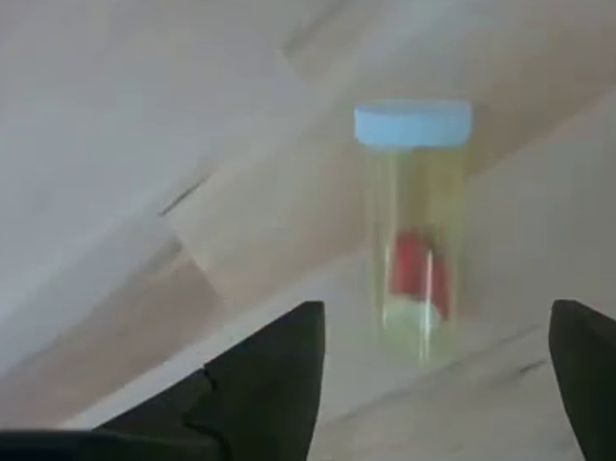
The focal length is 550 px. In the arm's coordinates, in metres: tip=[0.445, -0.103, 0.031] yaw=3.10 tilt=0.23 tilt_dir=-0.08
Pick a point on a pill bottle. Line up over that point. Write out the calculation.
Pill bottle: at (416, 233)
Going straight down, the gripper lands at: (461, 247)
Offset right in the image ≈ -0.012 m
Offset up in the image ≈ 0.003 m
Image right, in the arm's axes = (cos(yaw), sin(yaw)) = (cos(3.10), sin(3.10)) = (-0.999, 0.042)
Image up, in the arm's axes = (-sin(yaw), cos(yaw)) = (-0.042, -0.999)
Move = offset right × image right + offset up × image up = -0.012 × (-0.999, 0.042) + 0.003 × (-0.042, -0.999) = (0.012, -0.004) m
New position = tip + move = (0.445, -0.103) + (0.012, -0.004) = (0.457, -0.107) m
Length of the move = √(0.012² + (-0.004)²) = 0.013 m
Already lined up (within 0.02 m)? 0.013 < 0.02, so yes
